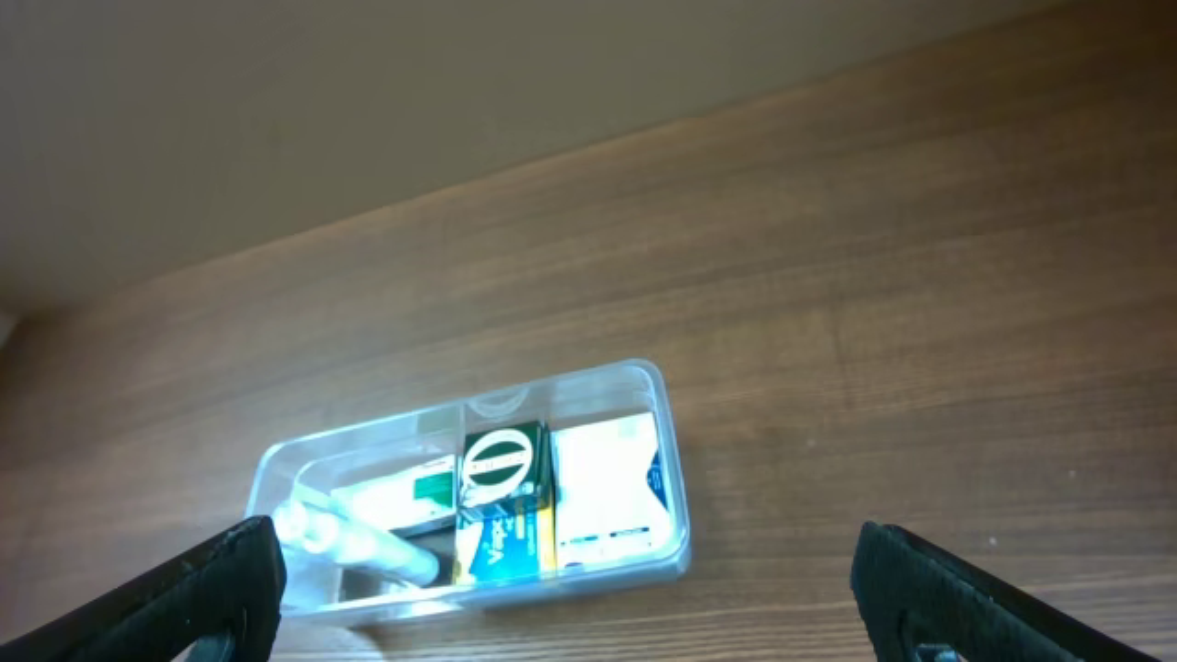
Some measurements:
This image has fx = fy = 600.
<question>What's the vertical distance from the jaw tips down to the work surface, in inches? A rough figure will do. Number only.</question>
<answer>14</answer>
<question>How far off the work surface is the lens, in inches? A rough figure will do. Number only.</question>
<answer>17</answer>
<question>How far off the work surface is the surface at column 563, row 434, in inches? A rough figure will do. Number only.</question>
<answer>2</answer>
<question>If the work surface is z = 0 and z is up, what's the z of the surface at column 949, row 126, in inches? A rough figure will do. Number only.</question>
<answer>0</answer>
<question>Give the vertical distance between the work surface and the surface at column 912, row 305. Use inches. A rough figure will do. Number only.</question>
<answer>0</answer>
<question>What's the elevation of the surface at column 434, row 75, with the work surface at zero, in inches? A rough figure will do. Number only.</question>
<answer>5</answer>
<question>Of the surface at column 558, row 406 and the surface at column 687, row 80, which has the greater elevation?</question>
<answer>surface at column 558, row 406</answer>
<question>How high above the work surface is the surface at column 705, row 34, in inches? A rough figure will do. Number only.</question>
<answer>3</answer>
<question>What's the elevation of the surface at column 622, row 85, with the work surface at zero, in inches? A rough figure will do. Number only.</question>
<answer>2</answer>
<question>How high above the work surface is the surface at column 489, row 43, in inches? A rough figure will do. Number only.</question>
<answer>6</answer>
